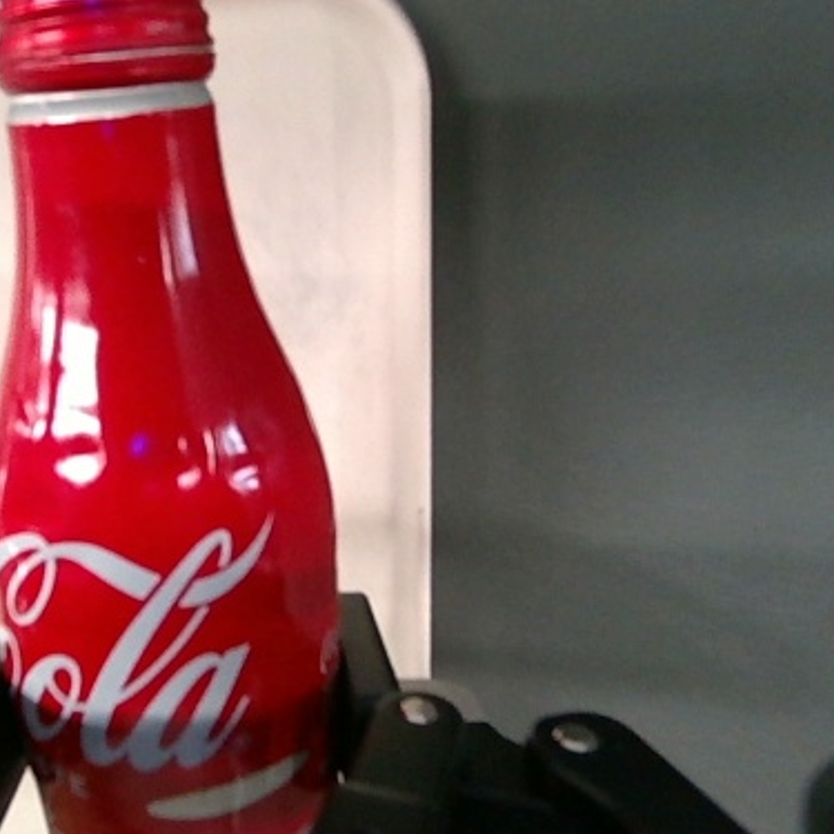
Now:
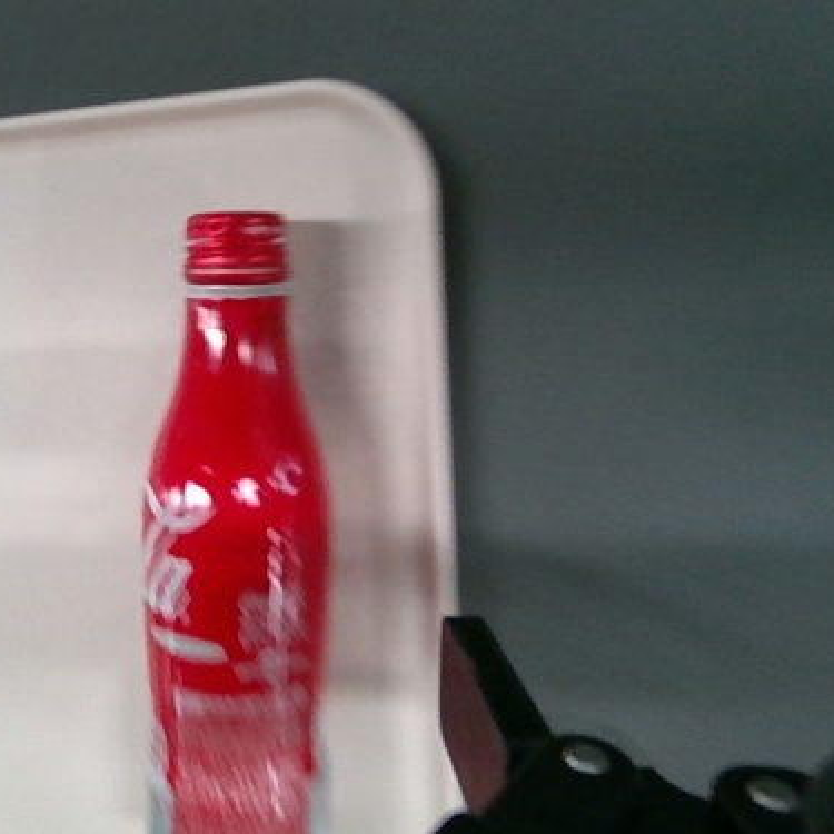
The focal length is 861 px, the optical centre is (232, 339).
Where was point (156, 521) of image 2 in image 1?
moved
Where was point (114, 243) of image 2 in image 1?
hidden
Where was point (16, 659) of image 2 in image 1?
out of view
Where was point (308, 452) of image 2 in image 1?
[269, 399]
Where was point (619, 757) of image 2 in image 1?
on the gripper
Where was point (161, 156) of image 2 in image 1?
hidden
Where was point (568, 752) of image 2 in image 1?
on the gripper
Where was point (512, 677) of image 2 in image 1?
on the gripper
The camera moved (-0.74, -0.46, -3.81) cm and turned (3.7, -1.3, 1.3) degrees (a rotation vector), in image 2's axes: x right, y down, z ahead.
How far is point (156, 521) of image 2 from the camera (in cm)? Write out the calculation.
Same point in image 1: it moved, so can't triangulate
Depth by eye ≈ 23.6 cm
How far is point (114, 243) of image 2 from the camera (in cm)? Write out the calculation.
Same point in image 1: hidden, so can't triangulate
Depth by eye ≈ 28.5 cm
